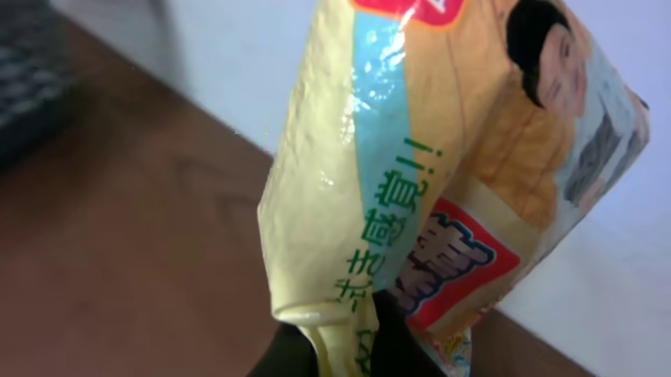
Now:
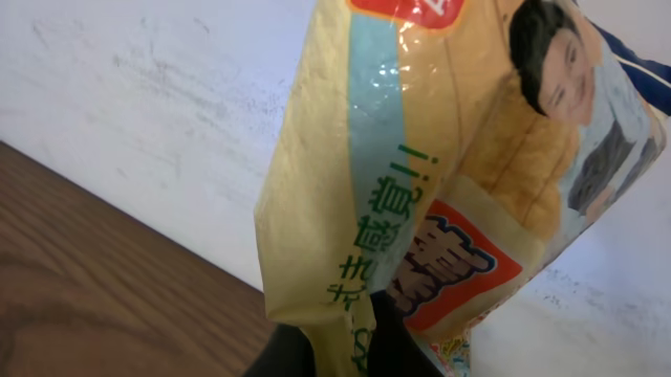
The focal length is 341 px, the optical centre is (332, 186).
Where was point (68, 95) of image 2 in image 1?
[263, 82]
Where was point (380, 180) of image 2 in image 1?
moved
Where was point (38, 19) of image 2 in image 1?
[261, 43]
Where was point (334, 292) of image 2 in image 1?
moved
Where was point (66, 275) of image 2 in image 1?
[247, 182]
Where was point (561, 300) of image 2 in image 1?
hidden
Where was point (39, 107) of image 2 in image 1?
[242, 87]
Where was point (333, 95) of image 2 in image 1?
moved
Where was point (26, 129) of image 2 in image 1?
[228, 98]
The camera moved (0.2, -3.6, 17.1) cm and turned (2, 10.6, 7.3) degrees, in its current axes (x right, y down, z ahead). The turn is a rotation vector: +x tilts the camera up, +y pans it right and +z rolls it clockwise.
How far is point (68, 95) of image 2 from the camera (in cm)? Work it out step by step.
Same point in image 1: (263, 82)
Lens distortion: small
Without the rotation = (263, 82) rotated by (-2, -10.6, -7.3) degrees = (182, 103)
Disparity in x = 182 − 68 = 114 px
Pixels from centre = 182 − 332 = -150 px
Depth = (focal length × move right − pixels from centre × move ahead) ÷ disparity = (341 × 0.2 − (-150) × 17.1) ÷ 114 = (68.2 − (-2565)) ÷ 114 = 2633.2 ÷ 114 = 23.1 cm
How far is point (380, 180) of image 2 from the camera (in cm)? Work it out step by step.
Same point in image 1: it moved, so can't triangulate
Depth ≈ 6.0 cm
